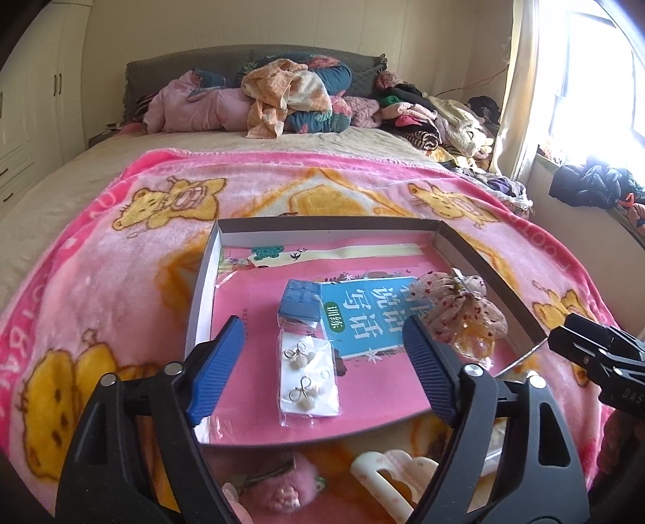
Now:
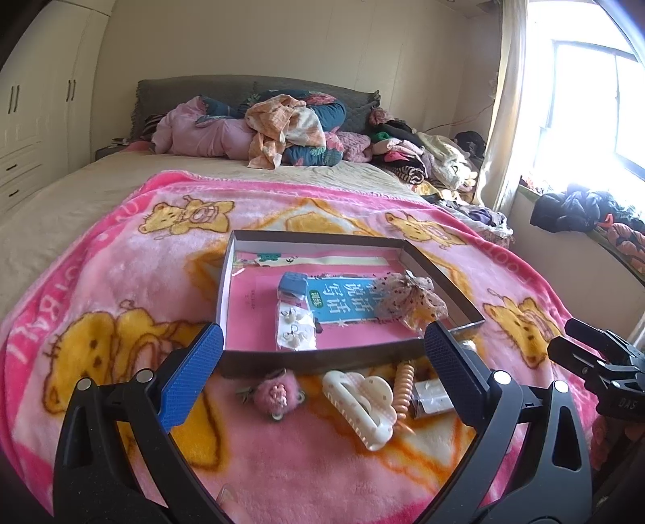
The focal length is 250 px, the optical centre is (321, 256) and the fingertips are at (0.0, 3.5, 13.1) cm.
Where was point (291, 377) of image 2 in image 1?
[303, 468]
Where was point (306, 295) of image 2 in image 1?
[321, 314]
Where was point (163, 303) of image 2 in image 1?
[128, 335]
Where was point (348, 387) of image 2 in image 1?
[388, 475]
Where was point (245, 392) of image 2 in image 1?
[240, 484]
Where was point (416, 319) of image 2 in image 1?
[468, 339]
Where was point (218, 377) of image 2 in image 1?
[207, 453]
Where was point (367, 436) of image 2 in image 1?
out of view
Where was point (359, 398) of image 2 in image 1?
[403, 487]
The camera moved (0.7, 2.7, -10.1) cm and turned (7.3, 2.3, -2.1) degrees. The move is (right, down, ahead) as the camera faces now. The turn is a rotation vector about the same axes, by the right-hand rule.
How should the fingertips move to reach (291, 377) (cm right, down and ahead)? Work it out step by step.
Same point in image 1: (303, 468)
Lens distortion: too large to triangulate
Depth ≈ 17.8 cm
Right of the camera ≈ -2.4 cm
Down from the camera ≈ 9.5 cm
Offset = (right, down, depth) − fingertips = (-2.4, 9.5, 17.8) − (0.0, 3.5, 13.1) = (-2.4, 6.0, 4.7) cm
Is that point where the fingertips would close? no
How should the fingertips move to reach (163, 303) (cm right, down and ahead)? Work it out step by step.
Same point in image 1: (128, 335)
Lens distortion: too large to triangulate
Depth ≈ 24.4 cm
Right of the camera ≈ -18.4 cm
Down from the camera ≈ 5.5 cm
Offset = (right, down, depth) − fingertips = (-18.4, 5.5, 24.4) − (0.0, 3.5, 13.1) = (-18.4, 2.0, 11.3) cm
Is that point where the fingertips would close? no
